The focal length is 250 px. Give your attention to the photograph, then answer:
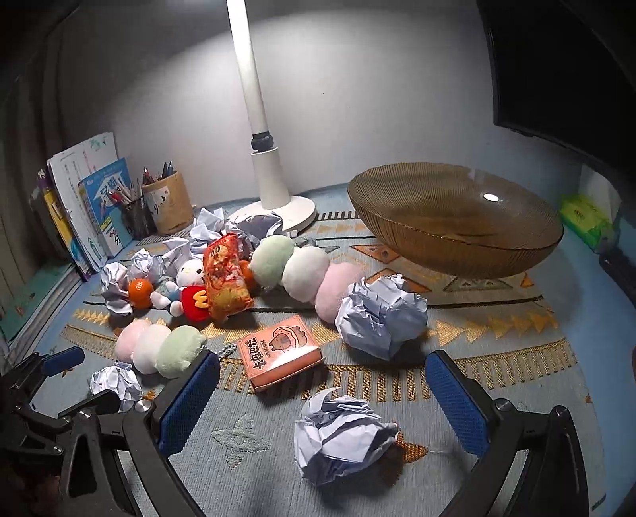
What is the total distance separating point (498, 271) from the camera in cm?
16.2

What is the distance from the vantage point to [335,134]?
0.376 metres

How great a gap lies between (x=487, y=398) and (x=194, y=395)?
10.9 cm

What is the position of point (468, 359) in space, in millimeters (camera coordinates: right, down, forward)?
(115, 60, 158)

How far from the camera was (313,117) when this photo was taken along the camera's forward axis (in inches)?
14.21

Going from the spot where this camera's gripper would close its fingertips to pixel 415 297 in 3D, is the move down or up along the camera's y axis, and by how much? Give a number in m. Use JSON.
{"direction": "up", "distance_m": 0.026}

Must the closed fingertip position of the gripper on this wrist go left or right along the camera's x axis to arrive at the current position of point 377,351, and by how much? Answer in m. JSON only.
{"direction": "right", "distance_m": 0.038}

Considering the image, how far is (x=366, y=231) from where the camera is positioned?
1.076 ft

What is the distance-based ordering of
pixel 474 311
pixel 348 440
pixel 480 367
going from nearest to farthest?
1. pixel 348 440
2. pixel 480 367
3. pixel 474 311

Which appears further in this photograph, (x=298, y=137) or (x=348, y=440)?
(x=298, y=137)

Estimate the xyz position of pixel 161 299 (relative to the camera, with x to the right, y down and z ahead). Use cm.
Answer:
(-16.2, 1.8, 21.1)

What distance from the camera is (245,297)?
0.208 meters

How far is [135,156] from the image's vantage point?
41.3 centimetres

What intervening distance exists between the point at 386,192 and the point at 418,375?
0.265 metres

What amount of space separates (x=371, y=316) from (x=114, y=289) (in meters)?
0.295

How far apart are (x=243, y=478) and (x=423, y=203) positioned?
0.401 meters

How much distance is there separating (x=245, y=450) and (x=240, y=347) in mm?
78

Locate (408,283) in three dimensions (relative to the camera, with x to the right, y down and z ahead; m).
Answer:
(0.088, 0.002, 0.236)

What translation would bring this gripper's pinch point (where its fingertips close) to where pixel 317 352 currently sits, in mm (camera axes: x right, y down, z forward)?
(-3, 14, 39)

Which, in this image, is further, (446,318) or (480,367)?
(446,318)

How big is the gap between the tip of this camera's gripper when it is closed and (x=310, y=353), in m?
0.041

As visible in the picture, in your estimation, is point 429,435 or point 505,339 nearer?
point 429,435

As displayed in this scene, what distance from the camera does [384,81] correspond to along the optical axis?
300 millimetres

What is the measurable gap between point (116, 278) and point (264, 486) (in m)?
0.280

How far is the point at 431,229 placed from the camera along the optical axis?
310mm

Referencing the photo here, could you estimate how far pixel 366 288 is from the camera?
0.508 feet

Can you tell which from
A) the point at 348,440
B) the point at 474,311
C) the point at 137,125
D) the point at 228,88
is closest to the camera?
the point at 348,440
